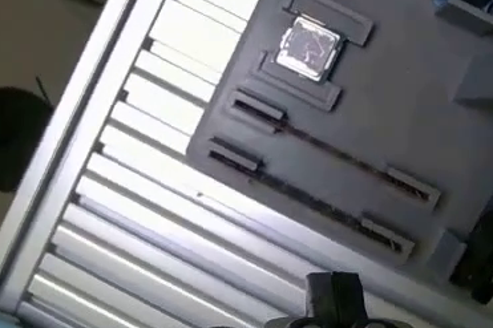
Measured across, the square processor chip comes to 3.6 cm.
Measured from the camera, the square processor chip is 33.5 cm away.
